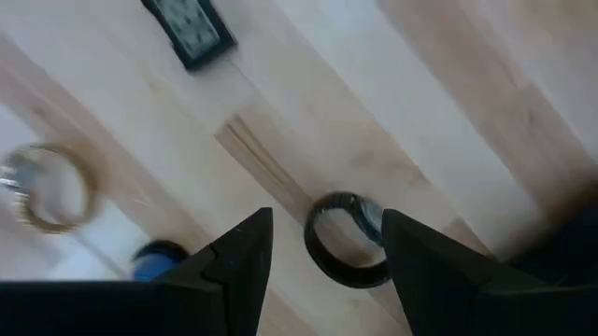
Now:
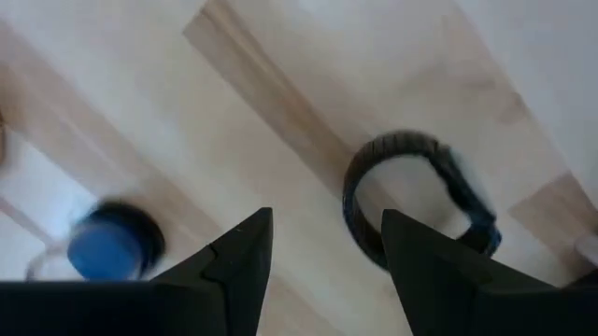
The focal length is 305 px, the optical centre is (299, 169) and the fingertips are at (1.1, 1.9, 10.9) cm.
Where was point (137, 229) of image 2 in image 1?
[177, 258]
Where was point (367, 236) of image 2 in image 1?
[325, 261]
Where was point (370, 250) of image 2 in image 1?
[329, 272]
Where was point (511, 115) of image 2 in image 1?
[415, 184]
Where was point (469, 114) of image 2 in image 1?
[388, 183]
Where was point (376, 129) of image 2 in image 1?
[331, 190]
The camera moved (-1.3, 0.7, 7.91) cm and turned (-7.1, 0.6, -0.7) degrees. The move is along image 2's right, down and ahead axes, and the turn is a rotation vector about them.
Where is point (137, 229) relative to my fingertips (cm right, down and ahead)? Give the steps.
Same point in image 1: (177, 258)
Lens distortion: small
With the camera's turn undone = (177, 258) rotated by (7.1, -0.6, 0.7) degrees = (176, 217)
Disparity in x = 176 - 137 = 39 px
Pixels from centre = 176 - 299 = -123 px
Depth = (focal length * move right - pixels from centre * move ahead) / disparity = (305 * (-1.3) - (-123) * 7.91) / 39 = (-396.5 - (-972.93)) / 39 = 576.43 / 39 = 14.8 cm
Right of the camera = (x - centre x) * depth / focal length = (137 - 299) * 14.8 / 305 = -7.9 cm
Down from the camera = (y - centre y) * depth / focal length = (229 - 169) * 14.8 / 305 = 2.9 cm
Offset = (right, down, depth) - fingertips = (-7.9, 2.9, 14.8) - (1.1, 1.9, 10.9) = (-9.0, 1.0, 3.9) cm
If I closed now, would that point be between the fingertips? no
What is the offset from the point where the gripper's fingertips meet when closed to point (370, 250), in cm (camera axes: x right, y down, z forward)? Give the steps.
Same point in image 1: (329, 272)
Lens distortion: small
With the camera's turn undone = (329, 272) rotated by (7.1, -0.6, 0.7) degrees = (324, 232)
Disparity in x = 324 - 370 = -46 px
Pixels from centre = 324 - 299 = 25 px
Depth = (focal length * move right - pixels from centre * move ahead) / disparity = (305 * (-1.3) - 25 * 7.91) / (-46) = (-396.5 - 197.75) / (-46) = -594.25 / (-46) = 12.9 cm
Right of the camera = (x - centre x) * depth / focal length = (370 - 299) * 12.9 / 305 = 3.0 cm
Down from the camera = (y - centre y) * depth / focal length = (250 - 169) * 12.9 / 305 = 3.4 cm
Offset = (right, down, depth) - fingertips = (3.0, 3.4, 12.9) - (1.1, 1.9, 10.9) = (1.9, 1.5, 2.0) cm
If I closed now, would that point be between the fingertips? no
